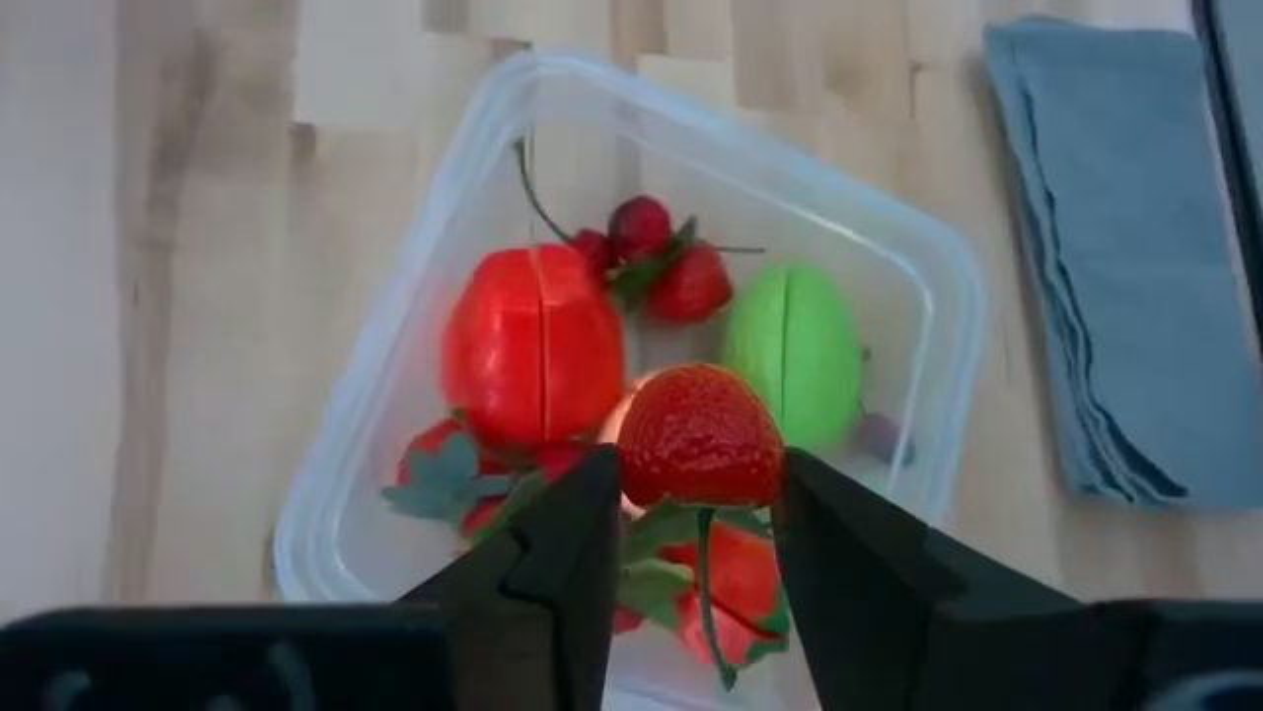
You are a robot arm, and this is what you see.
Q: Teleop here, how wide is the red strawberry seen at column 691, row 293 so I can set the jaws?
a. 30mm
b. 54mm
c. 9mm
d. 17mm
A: a. 30mm
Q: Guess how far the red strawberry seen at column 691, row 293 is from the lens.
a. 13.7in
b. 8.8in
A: b. 8.8in
